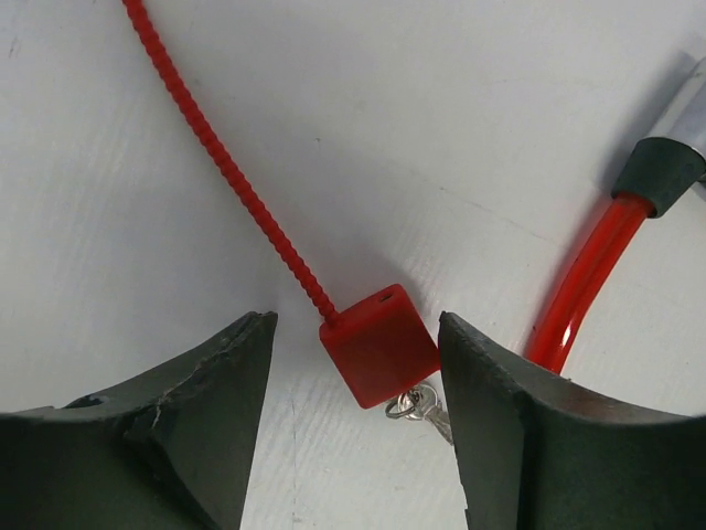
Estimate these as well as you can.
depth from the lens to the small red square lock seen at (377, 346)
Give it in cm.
14.2 cm
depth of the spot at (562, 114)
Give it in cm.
16.1 cm
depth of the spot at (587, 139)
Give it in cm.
16.4 cm
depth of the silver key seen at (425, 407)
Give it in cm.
16.8 cm
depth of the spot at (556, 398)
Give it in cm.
7.6 cm
